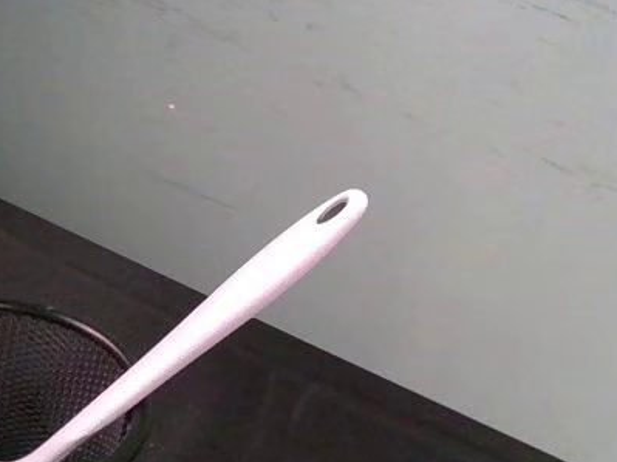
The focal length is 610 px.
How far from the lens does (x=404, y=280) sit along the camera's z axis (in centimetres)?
73.7

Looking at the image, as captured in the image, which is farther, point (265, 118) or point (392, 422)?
point (265, 118)

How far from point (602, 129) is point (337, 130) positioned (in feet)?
0.881

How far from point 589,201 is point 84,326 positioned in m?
0.594

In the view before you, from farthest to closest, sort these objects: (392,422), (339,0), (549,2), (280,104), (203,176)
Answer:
(203,176)
(280,104)
(339,0)
(549,2)
(392,422)

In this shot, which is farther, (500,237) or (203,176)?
(203,176)

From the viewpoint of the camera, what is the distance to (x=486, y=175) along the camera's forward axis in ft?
2.224

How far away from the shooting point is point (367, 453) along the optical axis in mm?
356

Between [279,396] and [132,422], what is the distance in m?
0.204

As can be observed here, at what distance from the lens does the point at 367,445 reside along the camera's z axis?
0.361 metres

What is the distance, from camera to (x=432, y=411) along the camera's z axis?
41.3cm

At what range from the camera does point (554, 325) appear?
2.339ft

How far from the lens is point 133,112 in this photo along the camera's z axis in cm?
75.1

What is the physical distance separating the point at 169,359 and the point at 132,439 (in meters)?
0.025

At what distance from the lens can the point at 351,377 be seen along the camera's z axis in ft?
1.366

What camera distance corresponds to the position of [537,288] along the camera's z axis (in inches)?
27.69

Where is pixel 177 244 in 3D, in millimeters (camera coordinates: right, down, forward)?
(-174, 19, 794)

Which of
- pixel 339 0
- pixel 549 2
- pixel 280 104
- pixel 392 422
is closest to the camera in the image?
pixel 392 422

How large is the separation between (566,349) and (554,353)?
0.014 m

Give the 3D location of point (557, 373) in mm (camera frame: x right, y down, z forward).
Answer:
(293, 169, 731)

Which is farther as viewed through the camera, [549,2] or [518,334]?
[518,334]

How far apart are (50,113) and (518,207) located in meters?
0.587

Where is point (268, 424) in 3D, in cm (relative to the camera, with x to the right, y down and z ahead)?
(-2.4, 11.3, 34.8)
